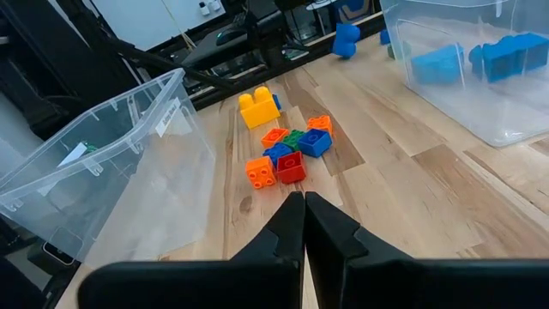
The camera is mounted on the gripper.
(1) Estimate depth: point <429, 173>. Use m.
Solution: 0.276 m
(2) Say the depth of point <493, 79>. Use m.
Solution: 0.232 m
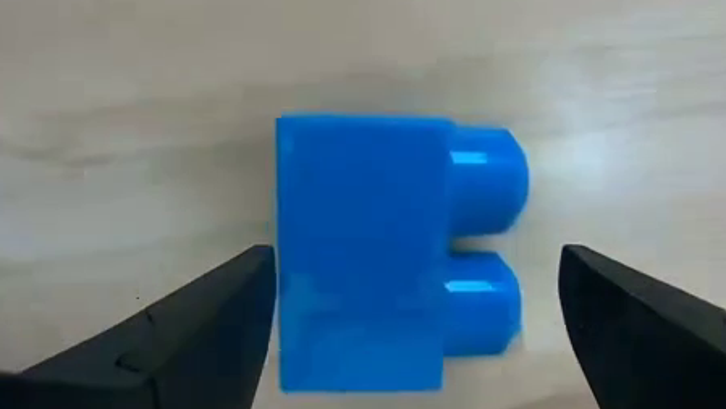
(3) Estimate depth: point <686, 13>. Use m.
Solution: 0.139 m
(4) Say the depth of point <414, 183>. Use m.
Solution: 0.113 m
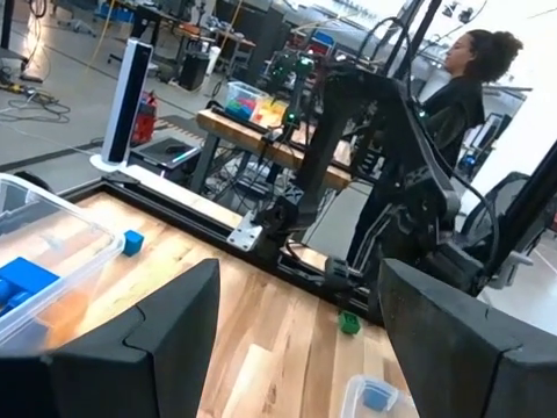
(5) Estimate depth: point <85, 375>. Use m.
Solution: 0.041 m
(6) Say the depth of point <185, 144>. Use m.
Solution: 2.311 m
